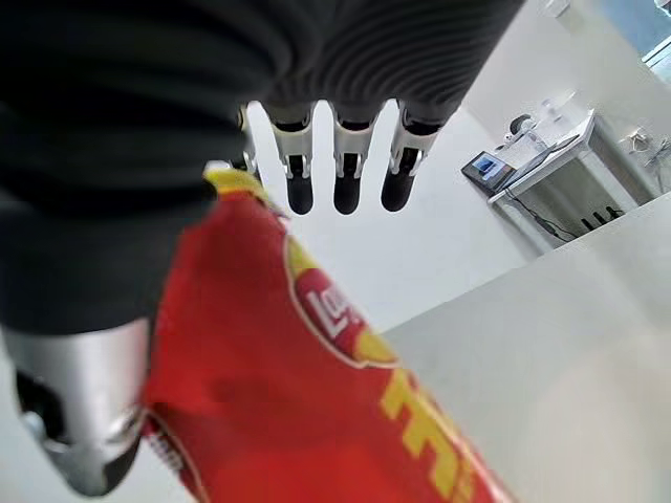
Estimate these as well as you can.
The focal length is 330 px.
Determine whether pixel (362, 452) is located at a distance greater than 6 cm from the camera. Yes.
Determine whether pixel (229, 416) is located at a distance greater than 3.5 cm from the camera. Yes.
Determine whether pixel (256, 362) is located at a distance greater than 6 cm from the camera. Yes.
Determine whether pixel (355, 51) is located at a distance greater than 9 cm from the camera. No.
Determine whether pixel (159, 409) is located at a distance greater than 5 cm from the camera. Yes.
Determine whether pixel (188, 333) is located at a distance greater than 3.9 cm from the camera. Yes.
